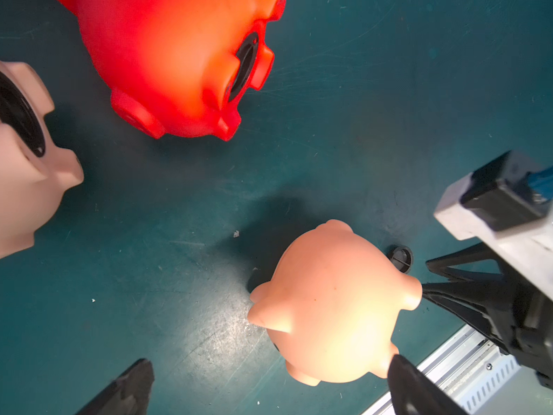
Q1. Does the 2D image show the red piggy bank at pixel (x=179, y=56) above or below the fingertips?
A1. above

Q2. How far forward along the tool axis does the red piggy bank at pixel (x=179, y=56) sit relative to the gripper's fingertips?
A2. 7.9 cm

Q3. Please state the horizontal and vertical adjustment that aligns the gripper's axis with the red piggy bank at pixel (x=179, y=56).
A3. left: 4.5 cm and up: 10.2 cm

